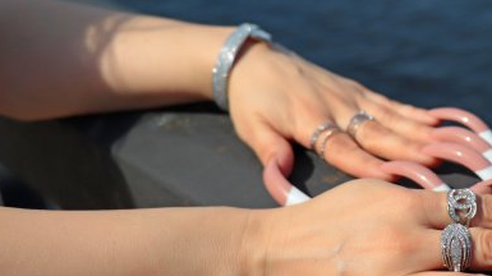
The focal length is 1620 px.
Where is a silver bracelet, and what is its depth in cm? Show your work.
Location: (230, 59)
Opposite edges: (214, 100), (252, 24)
Apparent size = √((252 - 214)² + (100 - 24)²) = 85 px
True size ≈ 4.2 cm
Depth = focal length × true size / apparent size = 1620 × 4.2 / 85 = 80.0 cm
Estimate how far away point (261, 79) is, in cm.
79.6
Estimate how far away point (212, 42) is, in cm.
81.5
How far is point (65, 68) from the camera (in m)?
0.810
